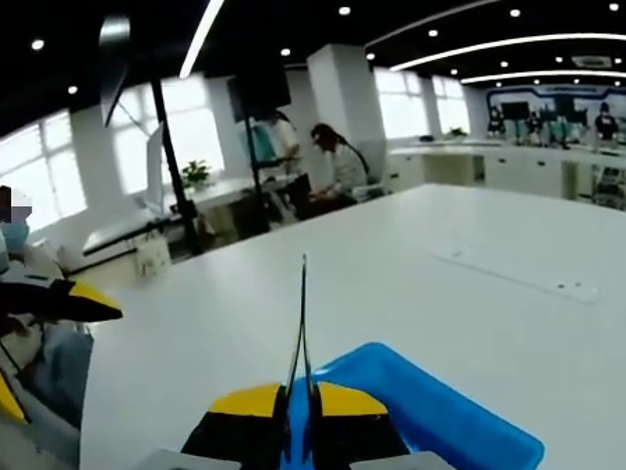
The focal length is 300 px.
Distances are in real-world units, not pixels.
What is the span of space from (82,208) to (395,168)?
13.851 ft

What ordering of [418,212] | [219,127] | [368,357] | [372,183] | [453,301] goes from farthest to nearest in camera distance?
[219,127] > [372,183] > [418,212] > [453,301] > [368,357]

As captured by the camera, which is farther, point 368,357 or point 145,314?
point 145,314

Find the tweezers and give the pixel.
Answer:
(301, 318)

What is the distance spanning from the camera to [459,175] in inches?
125.39

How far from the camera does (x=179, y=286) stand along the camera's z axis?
53.4 cm

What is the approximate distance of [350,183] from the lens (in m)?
2.20

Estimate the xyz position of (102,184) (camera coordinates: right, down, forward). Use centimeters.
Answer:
(-294.0, -73.1, 332.0)

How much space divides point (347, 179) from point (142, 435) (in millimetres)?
2127

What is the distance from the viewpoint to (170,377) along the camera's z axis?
0.924ft

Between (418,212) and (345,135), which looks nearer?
(418,212)

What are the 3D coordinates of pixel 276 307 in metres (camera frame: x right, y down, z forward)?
(-0.052, 0.105, 0.413)

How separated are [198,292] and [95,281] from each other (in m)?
3.45

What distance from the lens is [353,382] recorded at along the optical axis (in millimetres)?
221

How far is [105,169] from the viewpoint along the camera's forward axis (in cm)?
331.2

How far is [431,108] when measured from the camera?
560.8 cm

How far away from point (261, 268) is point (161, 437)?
1.282ft

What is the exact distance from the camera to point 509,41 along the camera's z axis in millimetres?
3059
